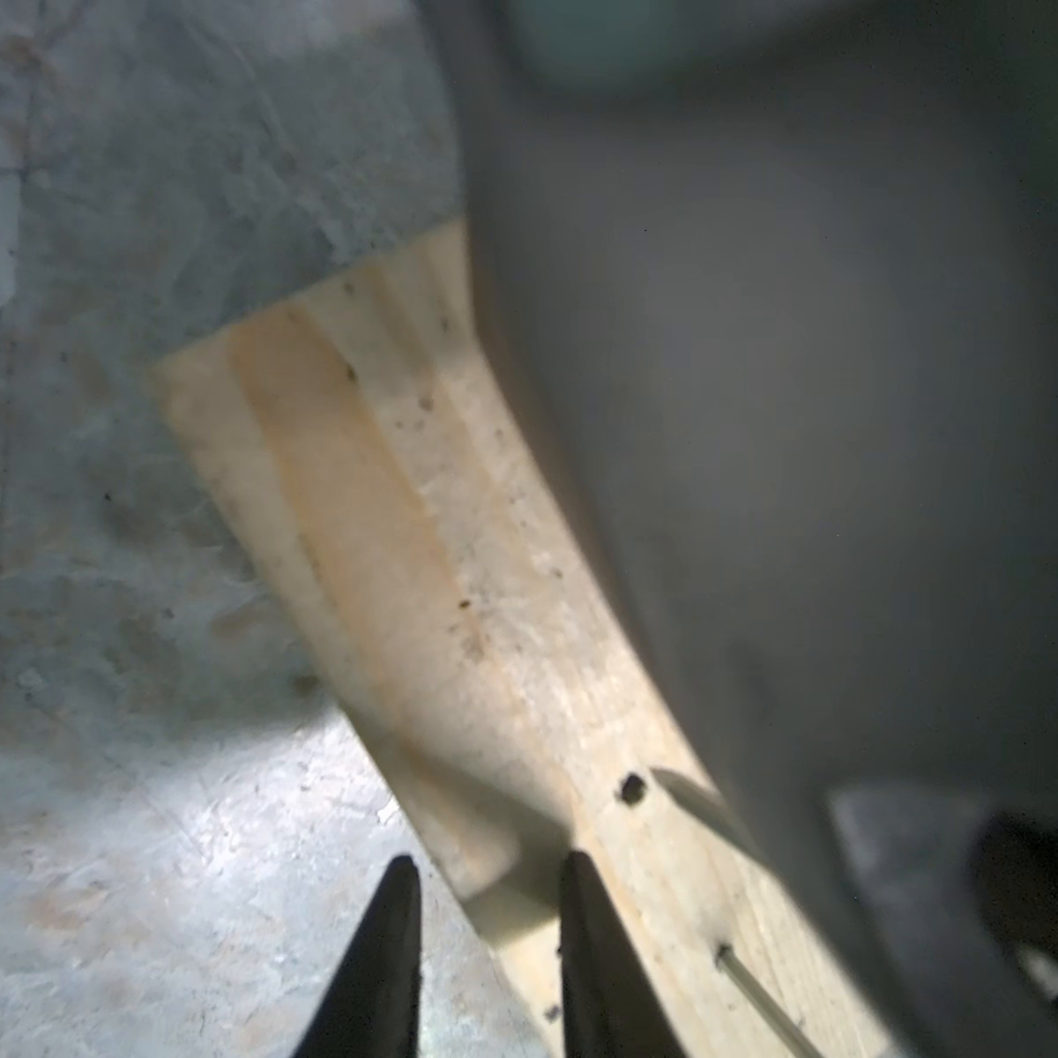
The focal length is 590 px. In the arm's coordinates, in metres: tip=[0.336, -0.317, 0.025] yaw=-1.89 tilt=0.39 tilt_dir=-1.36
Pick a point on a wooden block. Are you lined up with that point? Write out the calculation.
Wooden block: pixel (397, 420)
Where the gripper would land: (483, 876)
Gap right in the picture: about -0.010 m
Gap up in the picture: about 0.067 m
Picture right, in the arm's axes = (cos(yaw), sin(yaw)) = (cos(-1.89), sin(-1.89)) = (-0.314, -0.949)
Picture up, in the arm's axes = (-sin(yaw), cos(yaw)) = (0.949, -0.314)
Move = gap right * picture right + gap up * picture up = -0.010 * (-0.314, -0.949) + 0.067 * (0.949, -0.314) = (0.067, -0.012) m
Goal = tip + move = (0.336, -0.317) + (0.067, -0.012) = (0.403, -0.329) m
Distance to move = sqrt(0.067^2 + (-0.012)^2) = 0.068 m
Lined up (within 0.02 m)? 0.068 >= 0.02, so no
